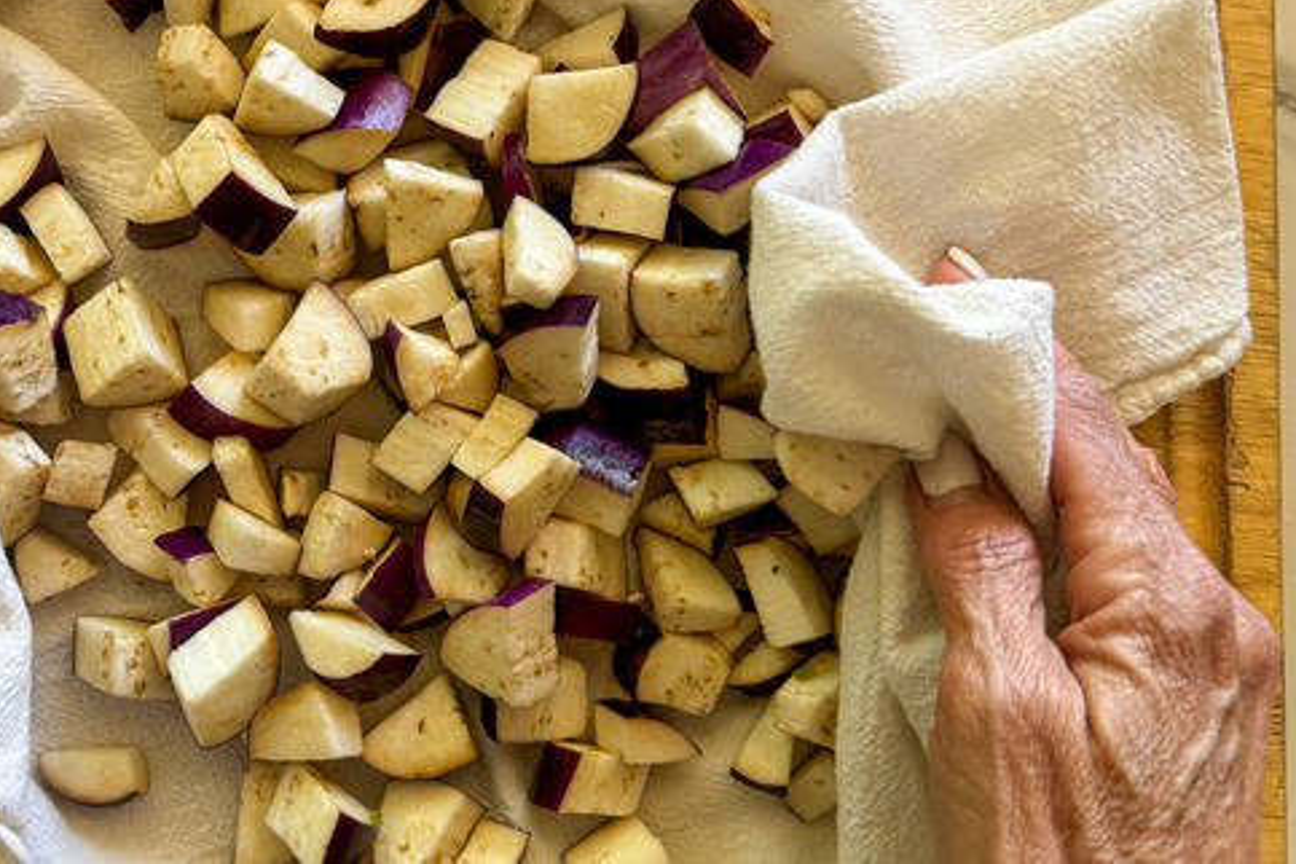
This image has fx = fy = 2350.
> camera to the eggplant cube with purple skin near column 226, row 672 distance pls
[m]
0.419 m, roughly.
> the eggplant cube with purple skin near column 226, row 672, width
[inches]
Best guess: 0.8 in.
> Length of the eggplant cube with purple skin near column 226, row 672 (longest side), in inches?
That's around 1.1 in.
